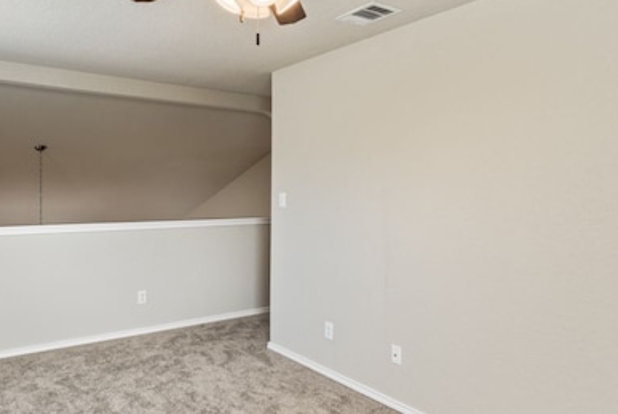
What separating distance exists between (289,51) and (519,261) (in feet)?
6.48

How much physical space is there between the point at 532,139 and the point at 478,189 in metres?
0.35

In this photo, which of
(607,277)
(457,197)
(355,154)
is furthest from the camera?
(355,154)

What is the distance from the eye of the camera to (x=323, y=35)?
304cm

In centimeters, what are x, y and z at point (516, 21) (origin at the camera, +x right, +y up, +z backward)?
(98, 90, -246)

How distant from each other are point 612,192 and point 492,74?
79 cm

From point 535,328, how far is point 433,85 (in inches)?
53.5

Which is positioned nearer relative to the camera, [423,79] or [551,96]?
[551,96]

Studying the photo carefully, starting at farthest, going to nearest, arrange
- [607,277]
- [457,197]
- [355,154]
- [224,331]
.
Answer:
1. [224,331]
2. [355,154]
3. [457,197]
4. [607,277]

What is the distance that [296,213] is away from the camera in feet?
12.2

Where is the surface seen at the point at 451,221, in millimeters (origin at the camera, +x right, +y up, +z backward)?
(756, -75, -2760)

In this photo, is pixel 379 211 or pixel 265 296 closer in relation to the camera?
pixel 379 211

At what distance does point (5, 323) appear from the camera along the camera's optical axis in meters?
3.36

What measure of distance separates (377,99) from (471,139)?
0.69 meters

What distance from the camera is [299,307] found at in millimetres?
3691

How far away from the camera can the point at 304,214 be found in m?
3.65

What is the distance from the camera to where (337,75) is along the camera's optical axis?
132 inches

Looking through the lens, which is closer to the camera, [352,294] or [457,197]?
[457,197]

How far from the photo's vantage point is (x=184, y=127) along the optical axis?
517 cm

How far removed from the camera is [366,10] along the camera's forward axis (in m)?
2.64

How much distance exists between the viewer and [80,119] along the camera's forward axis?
4.42 meters

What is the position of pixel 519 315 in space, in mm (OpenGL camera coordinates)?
(994, -522, -2499)

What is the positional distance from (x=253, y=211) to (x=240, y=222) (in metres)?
2.65
